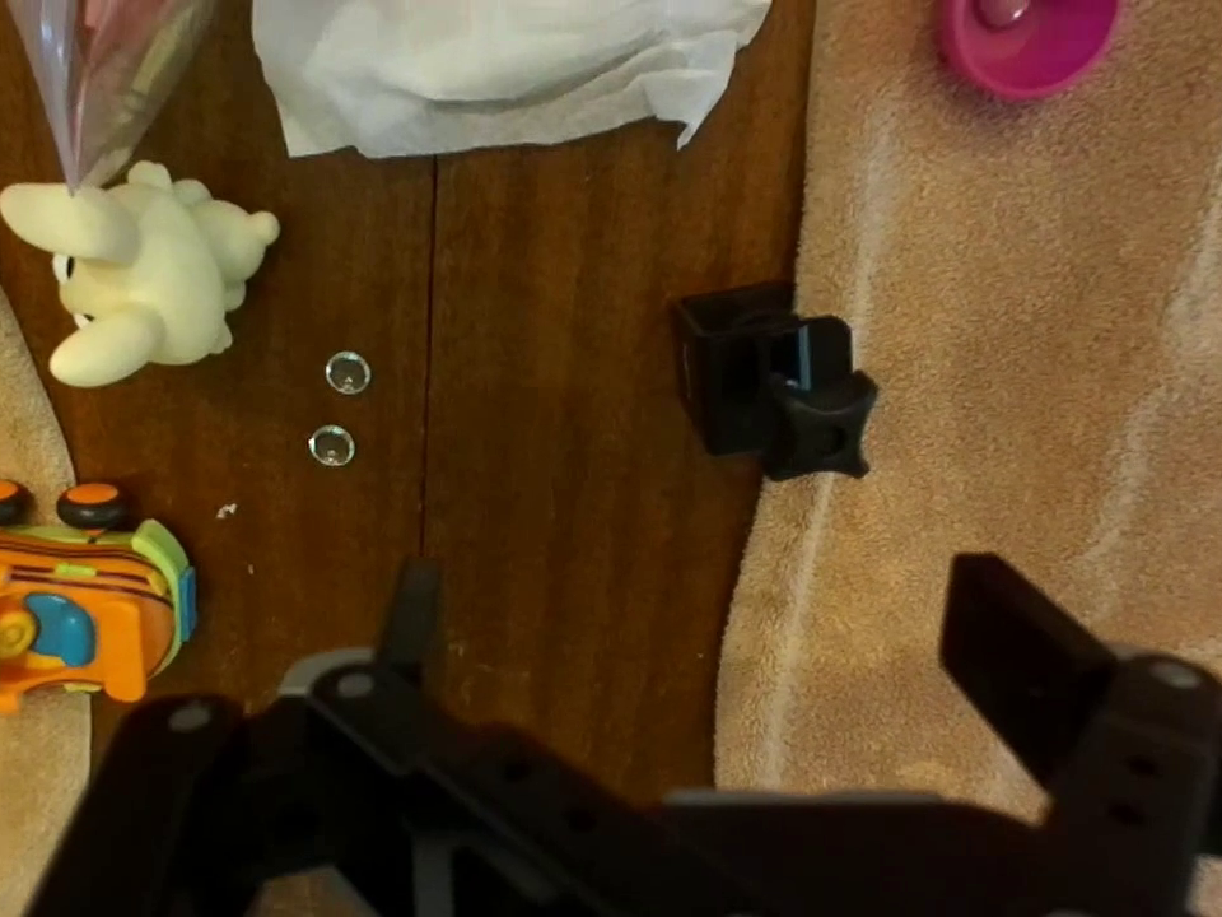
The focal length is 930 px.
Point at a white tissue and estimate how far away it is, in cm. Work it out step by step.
Location: (493, 77)
Edge pixels: (265, 79), (728, 79)
Size in the image = 728 - 265 = 463 px
Physical size ≈ 17.3 cm
Distance from the camera = focal length * physical size / size in the image = 930 * 17.3 / 463 = 34.7 cm
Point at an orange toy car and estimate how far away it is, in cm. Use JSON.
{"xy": [33, 613], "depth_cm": 38.9}
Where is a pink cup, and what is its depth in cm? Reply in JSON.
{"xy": [1029, 65], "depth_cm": 34.0}
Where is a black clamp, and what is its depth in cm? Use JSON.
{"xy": [773, 382], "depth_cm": 33.2}
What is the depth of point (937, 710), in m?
0.468
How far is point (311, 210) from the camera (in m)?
0.377
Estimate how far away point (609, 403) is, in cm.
41.0
